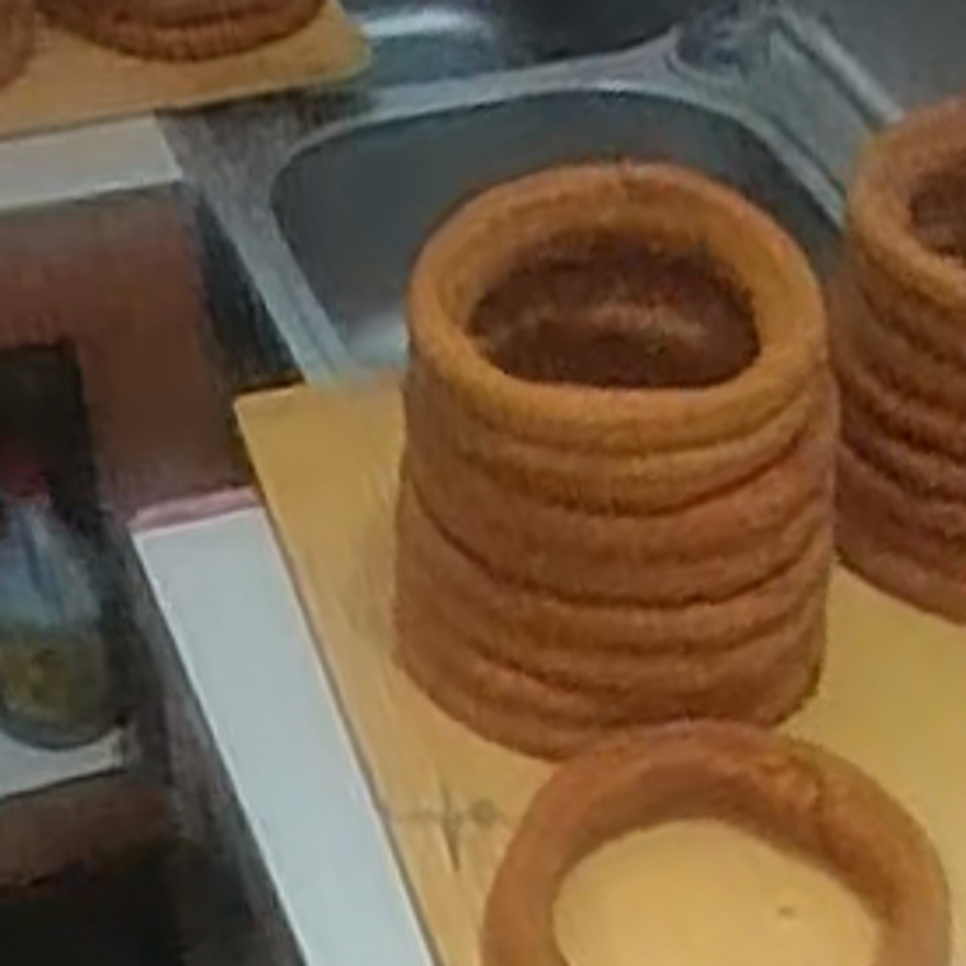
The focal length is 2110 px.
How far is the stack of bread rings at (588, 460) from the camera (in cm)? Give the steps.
Edge pixels: (577, 163), (577, 753)
Physical span ≈ 23.3 cm
Apparent span = 753 - 163 = 590 px
Depth = focal length * physical span / apparent span = 2110 * 23.3 / 590 = 83.3 cm
